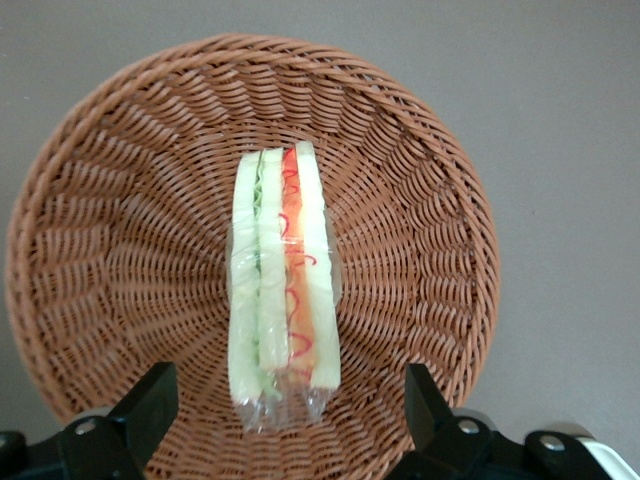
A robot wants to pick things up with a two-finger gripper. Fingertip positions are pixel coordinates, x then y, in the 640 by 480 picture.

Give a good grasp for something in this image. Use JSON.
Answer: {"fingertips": [[217, 300], [348, 297]]}

